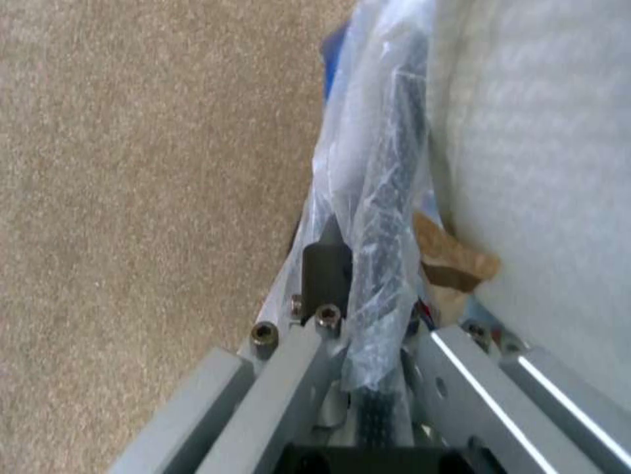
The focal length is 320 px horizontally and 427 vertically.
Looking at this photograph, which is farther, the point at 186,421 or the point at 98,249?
the point at 98,249

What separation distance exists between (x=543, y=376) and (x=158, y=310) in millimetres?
355

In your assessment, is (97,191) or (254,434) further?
(97,191)

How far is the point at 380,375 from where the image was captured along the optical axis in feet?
0.309

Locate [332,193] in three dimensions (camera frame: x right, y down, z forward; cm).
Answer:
(0.8, -1.5, 13.7)

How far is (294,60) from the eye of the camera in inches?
14.12

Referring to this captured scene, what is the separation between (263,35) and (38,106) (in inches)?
9.23

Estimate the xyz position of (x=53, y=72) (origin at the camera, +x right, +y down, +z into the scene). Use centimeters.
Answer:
(-26.4, -12.7, 32.1)

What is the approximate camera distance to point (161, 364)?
13.68 inches

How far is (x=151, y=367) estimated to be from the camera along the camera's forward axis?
34.6 centimetres

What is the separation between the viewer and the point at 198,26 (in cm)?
34.4

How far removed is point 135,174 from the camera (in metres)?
0.329

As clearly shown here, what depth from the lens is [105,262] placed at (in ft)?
1.116

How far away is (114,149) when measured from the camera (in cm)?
32.6

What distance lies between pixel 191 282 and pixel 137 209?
0.262 ft

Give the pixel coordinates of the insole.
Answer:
(539,151)

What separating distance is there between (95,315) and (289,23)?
1.052ft
